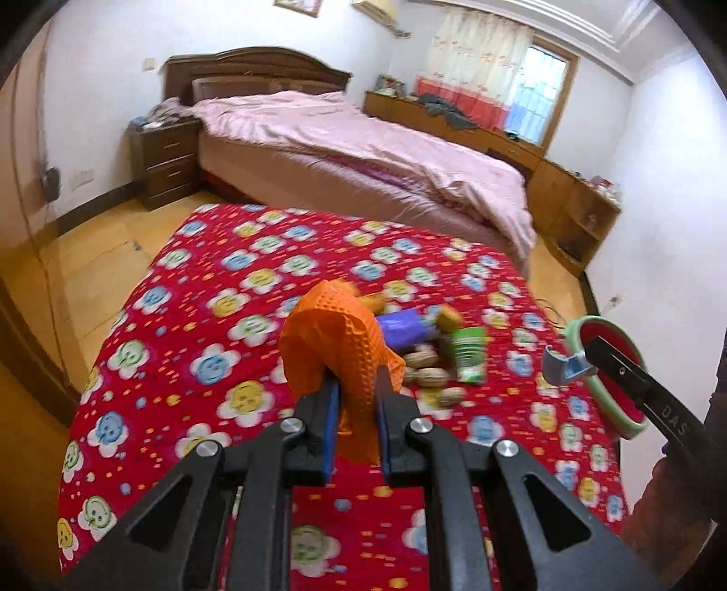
What's the camera depth reading for the surface at (251, 170)? Answer: about 1.2 m
Tell me whether the surface at (418, 533) is closer to the camera than the surface at (258, 188). Answer: yes
What depth does the camera see the surface at (491, 104) at? Answer: about 2.5 m
is the camera less than 2.6 m away from the surface at (306, 102) Answer: yes
